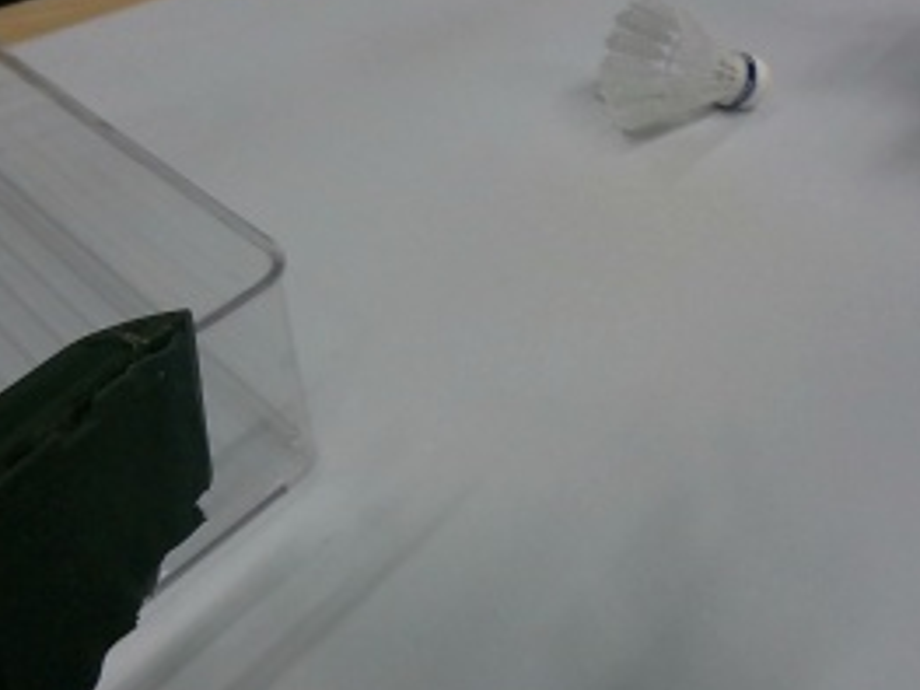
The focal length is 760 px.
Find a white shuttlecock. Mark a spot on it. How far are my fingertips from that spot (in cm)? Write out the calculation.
Where the fingertips would meet: pixel (572, 366), depth ≈ 11.4 cm
White shuttlecock: pixel (673, 75), depth ≈ 36.2 cm
Ahead = object depth - fingertip depth = 36.2 - 11.4 = 24.8 cm
Right of the fingertips ≈ 6.9 cm
Down from the fingertips ≈ -12.2 cm
Total distance = sqrt(ahead^2 + right^2 + down^2) = sqrt(24.8^2 + 6.9^2 + (-12.2)^2) = 28.5 cm
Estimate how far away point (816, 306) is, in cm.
28.7
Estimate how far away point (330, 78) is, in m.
0.380
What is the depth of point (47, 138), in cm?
24.6
